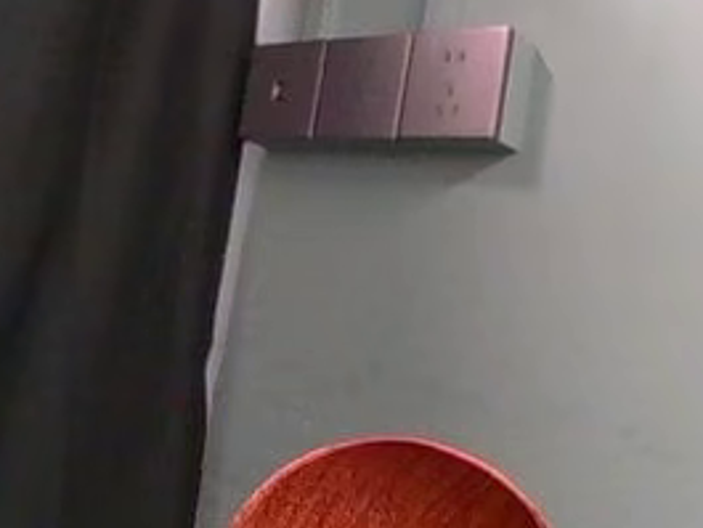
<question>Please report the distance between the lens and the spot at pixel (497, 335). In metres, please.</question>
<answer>Somewhere near 0.770 metres.</answer>
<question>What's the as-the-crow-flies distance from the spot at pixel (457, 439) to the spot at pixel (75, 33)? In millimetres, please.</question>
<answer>The distance is about 454 millimetres.</answer>
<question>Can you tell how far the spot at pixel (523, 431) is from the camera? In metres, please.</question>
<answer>The spot at pixel (523, 431) sits about 0.745 metres away.</answer>
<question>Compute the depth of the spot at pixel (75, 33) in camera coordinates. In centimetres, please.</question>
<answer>It's 86.1 centimetres away.</answer>
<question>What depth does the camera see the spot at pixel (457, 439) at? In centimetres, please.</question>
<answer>Maybe 77.8 centimetres.</answer>
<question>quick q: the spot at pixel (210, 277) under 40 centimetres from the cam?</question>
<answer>Nope.</answer>
